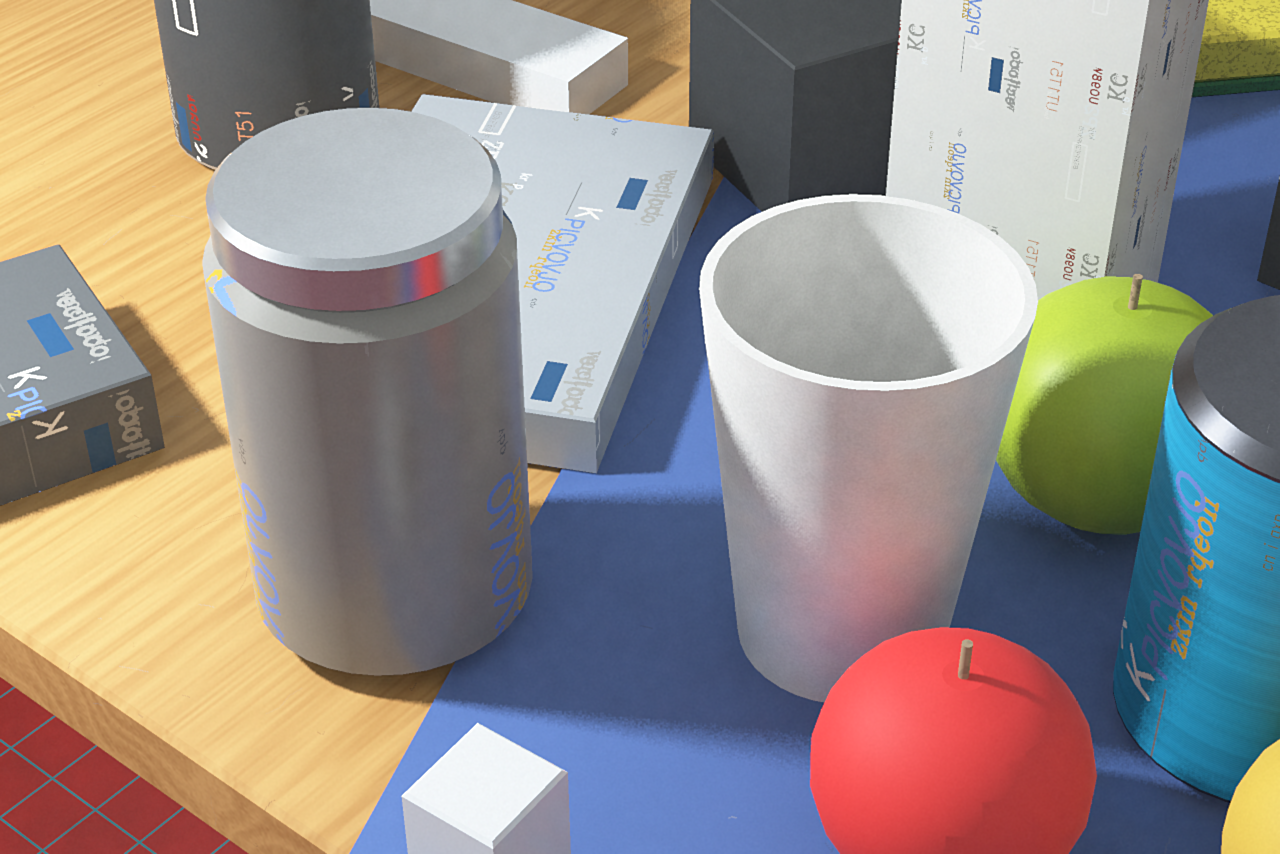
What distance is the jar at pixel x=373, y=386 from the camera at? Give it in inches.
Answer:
19.8 in
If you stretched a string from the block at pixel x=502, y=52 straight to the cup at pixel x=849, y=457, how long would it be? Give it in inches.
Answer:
13.5 in
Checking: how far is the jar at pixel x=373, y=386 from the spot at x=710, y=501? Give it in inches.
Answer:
5.9 in
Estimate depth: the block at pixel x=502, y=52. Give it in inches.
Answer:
31.2 in
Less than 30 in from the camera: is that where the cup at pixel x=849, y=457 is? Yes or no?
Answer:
Yes
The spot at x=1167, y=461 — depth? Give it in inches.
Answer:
19.7 in
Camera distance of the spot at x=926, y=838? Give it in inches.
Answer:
18.7 in
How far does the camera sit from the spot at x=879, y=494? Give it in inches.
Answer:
19.9 in
